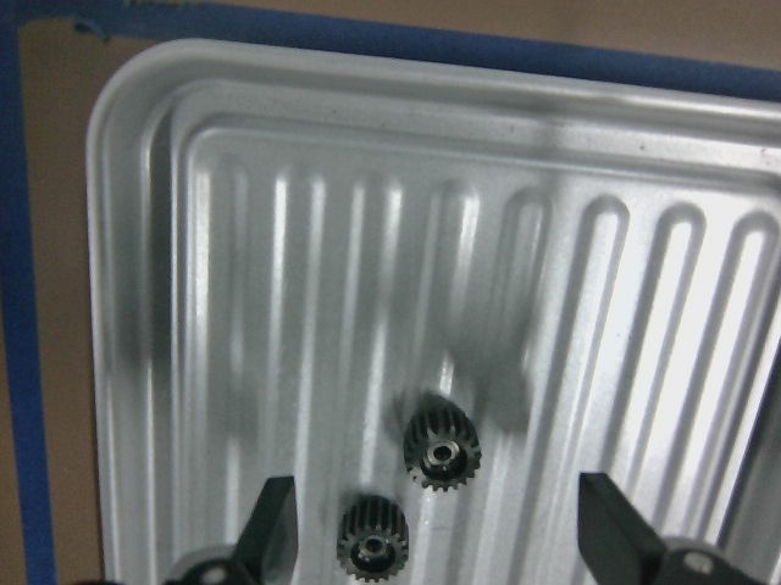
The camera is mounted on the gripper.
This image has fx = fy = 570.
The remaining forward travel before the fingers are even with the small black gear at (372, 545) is 0.9 centimeters.
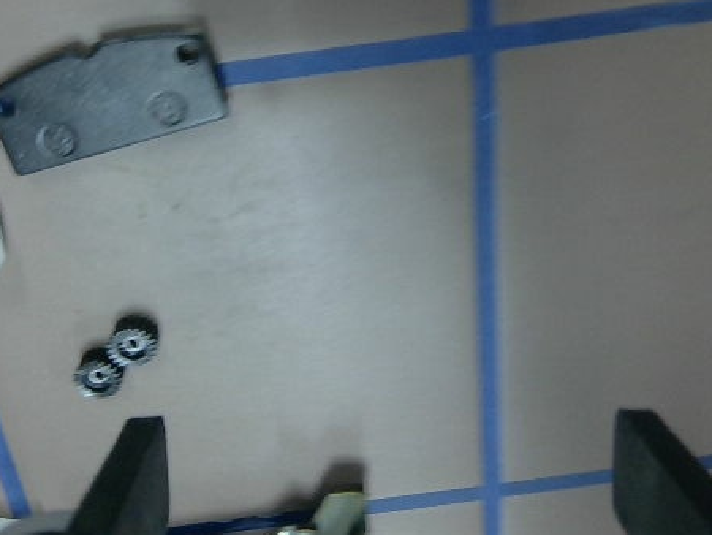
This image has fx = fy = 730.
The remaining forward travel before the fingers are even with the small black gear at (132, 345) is 16.7 centimeters.
